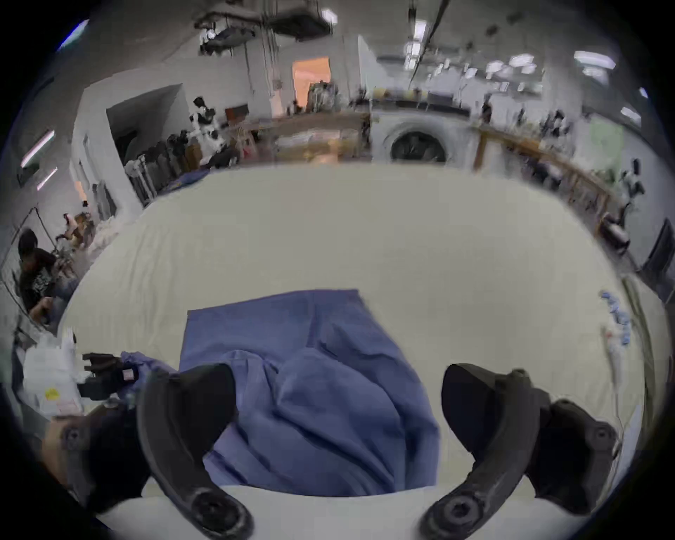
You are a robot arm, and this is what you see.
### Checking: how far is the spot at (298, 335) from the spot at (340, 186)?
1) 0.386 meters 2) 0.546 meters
1

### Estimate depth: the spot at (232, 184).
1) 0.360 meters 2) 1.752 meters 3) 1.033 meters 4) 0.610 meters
4

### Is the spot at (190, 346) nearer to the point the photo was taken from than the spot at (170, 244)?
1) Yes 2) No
1

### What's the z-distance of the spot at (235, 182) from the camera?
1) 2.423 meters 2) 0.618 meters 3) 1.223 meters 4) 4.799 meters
2

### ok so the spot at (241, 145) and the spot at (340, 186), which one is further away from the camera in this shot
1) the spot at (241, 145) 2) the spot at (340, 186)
1

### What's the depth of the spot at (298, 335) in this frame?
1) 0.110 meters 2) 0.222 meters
2

